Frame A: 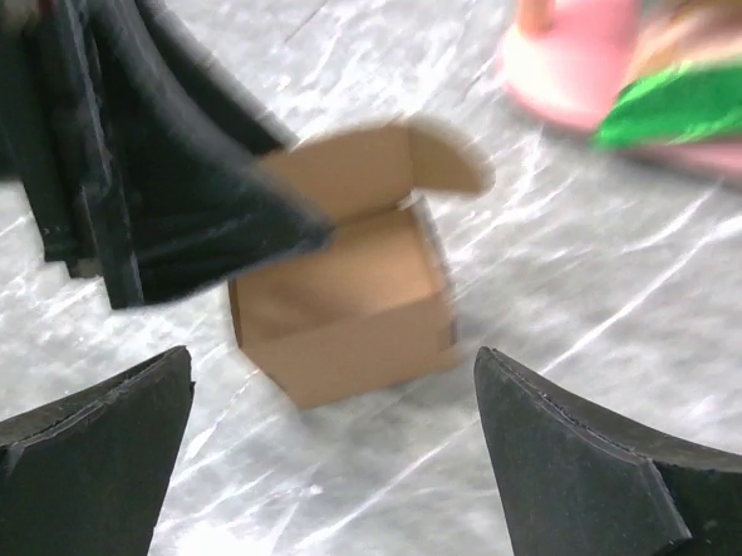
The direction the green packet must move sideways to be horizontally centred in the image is left.
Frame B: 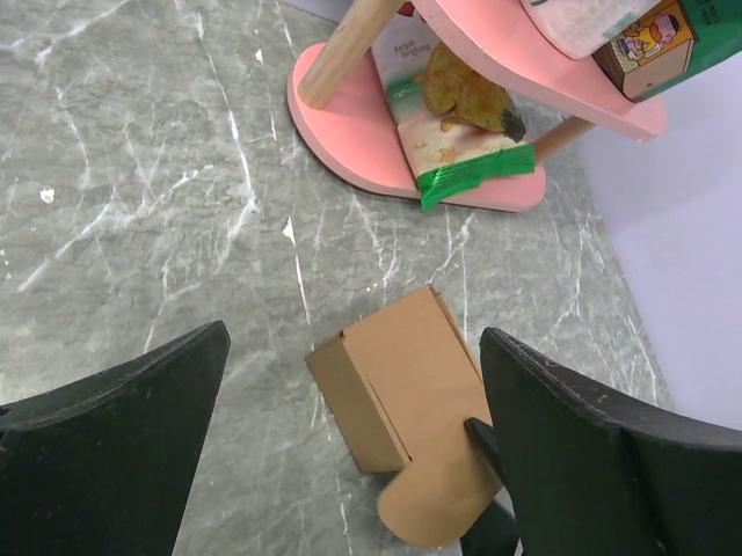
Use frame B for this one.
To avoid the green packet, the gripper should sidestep left.
